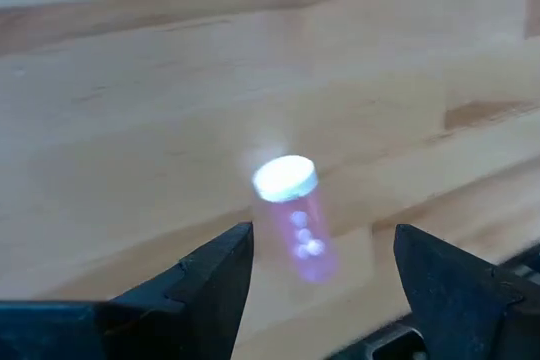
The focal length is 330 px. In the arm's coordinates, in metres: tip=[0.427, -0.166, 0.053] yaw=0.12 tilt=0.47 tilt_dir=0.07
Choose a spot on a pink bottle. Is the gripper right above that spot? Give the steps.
Pink bottle: pixel (284, 179)
Where the gripper would land: (267, 183)
Offset right in the image ~ 0.008 m
Offset up in the image ~ 0.001 m
Image right, in the arm's axes = (cos(yaw), sin(yaw)) = (cos(0.12), sin(0.12)) = (0.993, 0.120)
Image up, in the arm's axes = (-sin(yaw), cos(yaw)) = (-0.120, 0.993)
Move = offset right * image right + offset up * image up = 0.008 * (0.993, 0.120) + 0.001 * (-0.120, 0.993) = (0.008, 0.002) m
Goal = tip + move = (0.427, -0.166) + (0.008, 0.002) = (0.435, -0.164) m
Distance to move = sqrt(0.008**2 + 0.002**2) = 0.008 m
Lined up (within 0.02 m)? 0.008 < 0.02, so yes
